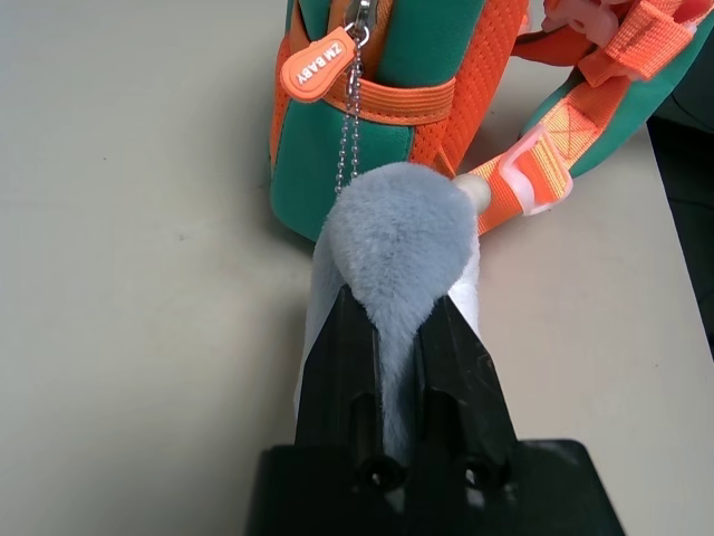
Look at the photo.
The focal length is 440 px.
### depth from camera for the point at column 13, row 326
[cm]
16.1 centimeters.

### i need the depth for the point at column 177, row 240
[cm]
20.3 centimeters.

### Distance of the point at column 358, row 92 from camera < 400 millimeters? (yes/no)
Yes.

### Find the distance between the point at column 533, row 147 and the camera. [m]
0.197 meters.

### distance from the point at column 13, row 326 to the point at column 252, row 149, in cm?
15.0 centimeters.

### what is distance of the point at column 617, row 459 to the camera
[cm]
17.8 centimeters.

